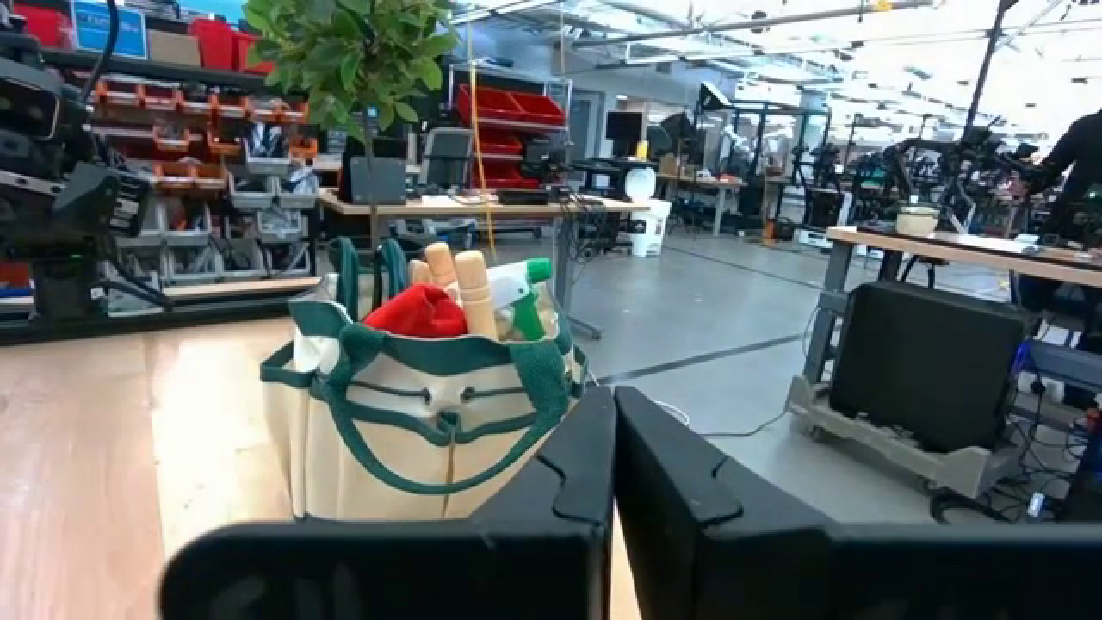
As the camera sees it, how much left or right, up or down, and forward or back does the wooden handle near (469, 259) need to travel to get to the red glove near (422, 316)?
(A) 23 millimetres left; 33 millimetres down; 18 millimetres back
(B) 23 millimetres right; 33 millimetres up; 18 millimetres back
(C) 23 millimetres right; 33 millimetres down; 18 millimetres back
(D) 23 millimetres left; 33 millimetres up; 18 millimetres back
Answer: (A) 23 millimetres left; 33 millimetres down; 18 millimetres back
Is the width of the red glove under 54 millimetres?
(A) No
(B) Yes
Answer: (B) Yes
Moving the potted plant so it sits at the wooden handle: farther from the camera, or closer to the camera?
(A) closer
(B) farther
Answer: (A) closer
Which way sideways should the potted plant move so that it sits halfway across the photo horizontally?
(A) right
(B) left
Answer: (A) right
Which way, up or down in the image, would the red glove have to slide to end up at the potted plant?
(A) up
(B) down
Answer: (A) up
